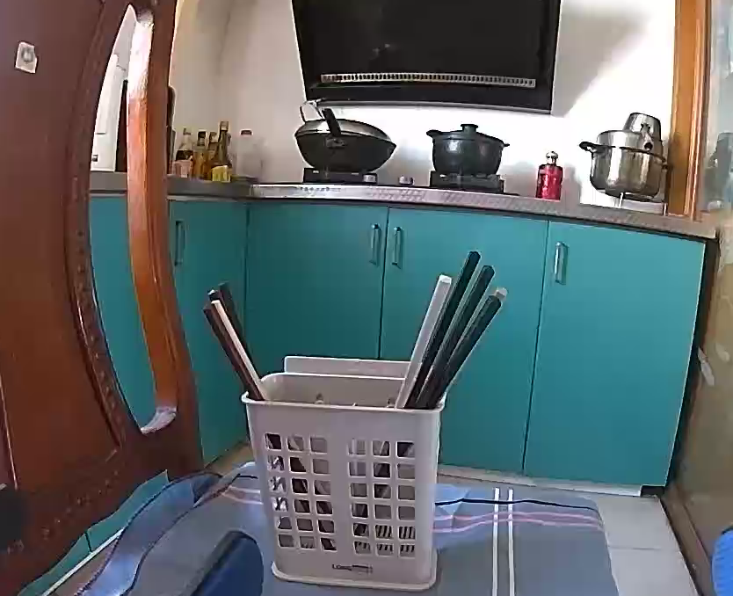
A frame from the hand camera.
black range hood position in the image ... 426,20
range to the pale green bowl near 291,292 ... no pale green bowl in this image
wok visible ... yes
